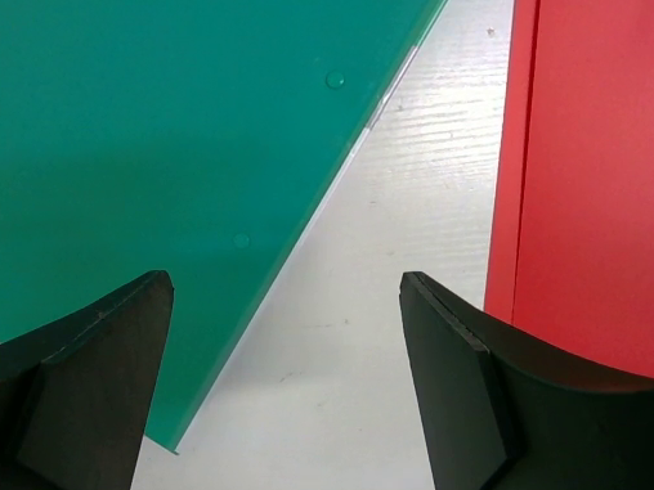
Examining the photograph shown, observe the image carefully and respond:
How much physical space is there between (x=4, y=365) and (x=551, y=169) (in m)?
0.238

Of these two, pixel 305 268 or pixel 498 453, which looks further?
pixel 305 268

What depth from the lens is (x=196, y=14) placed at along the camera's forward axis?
22.2 cm

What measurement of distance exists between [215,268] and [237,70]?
3.66 inches

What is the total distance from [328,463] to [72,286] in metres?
0.165

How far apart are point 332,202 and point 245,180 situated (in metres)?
0.046

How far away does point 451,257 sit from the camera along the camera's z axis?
257 mm

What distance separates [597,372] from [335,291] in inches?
7.40

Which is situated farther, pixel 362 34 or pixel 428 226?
pixel 428 226

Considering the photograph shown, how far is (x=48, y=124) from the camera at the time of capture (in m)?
0.232

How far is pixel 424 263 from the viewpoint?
0.257 m

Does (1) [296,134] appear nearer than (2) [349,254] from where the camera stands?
Yes

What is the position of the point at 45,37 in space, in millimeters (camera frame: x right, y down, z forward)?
(-133, -98, 226)

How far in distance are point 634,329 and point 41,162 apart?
30.4cm

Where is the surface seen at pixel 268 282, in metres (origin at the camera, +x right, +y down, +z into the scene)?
(-0.028, 0.018, 0.240)

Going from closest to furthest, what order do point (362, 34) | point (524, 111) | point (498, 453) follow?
point (498, 453) → point (362, 34) → point (524, 111)

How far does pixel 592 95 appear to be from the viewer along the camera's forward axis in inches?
9.41

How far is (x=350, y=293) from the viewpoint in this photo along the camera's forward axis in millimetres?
260

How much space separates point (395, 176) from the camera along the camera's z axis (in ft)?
0.819

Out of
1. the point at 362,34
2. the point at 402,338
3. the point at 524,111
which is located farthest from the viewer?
the point at 402,338

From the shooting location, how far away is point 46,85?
0.229 meters

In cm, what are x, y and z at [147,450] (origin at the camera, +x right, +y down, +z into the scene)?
(-10.0, 11.4, 27.7)

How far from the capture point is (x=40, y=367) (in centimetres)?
7.7
